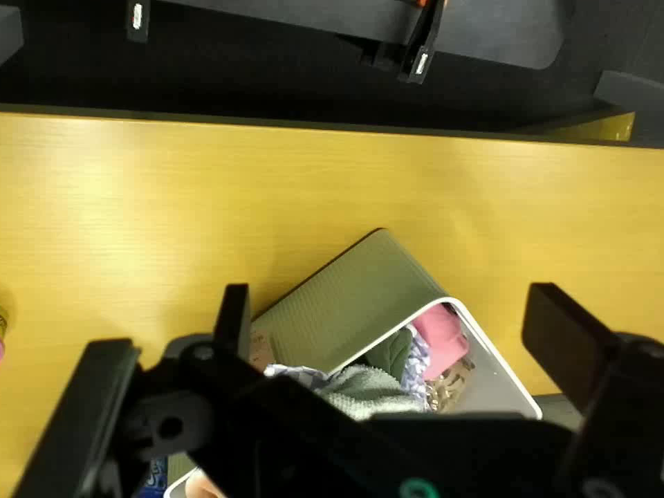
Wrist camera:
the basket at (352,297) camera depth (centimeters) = 56
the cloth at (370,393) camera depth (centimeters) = 50
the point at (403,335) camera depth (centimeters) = 55
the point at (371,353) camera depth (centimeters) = 53
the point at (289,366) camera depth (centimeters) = 53
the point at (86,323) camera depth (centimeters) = 58
